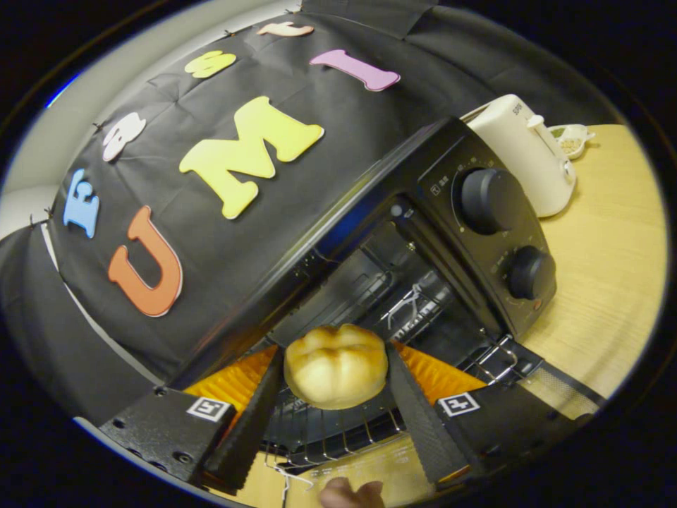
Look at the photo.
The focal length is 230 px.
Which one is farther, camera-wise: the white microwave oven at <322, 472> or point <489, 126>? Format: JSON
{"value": null}
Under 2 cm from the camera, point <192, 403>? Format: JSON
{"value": false}
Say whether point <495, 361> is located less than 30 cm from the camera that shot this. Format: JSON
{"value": true}
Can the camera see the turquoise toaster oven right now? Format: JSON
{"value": false}
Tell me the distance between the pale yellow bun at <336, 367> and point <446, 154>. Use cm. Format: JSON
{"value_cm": 13.4}
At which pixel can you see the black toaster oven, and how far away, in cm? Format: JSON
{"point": [439, 183], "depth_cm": 9.2}
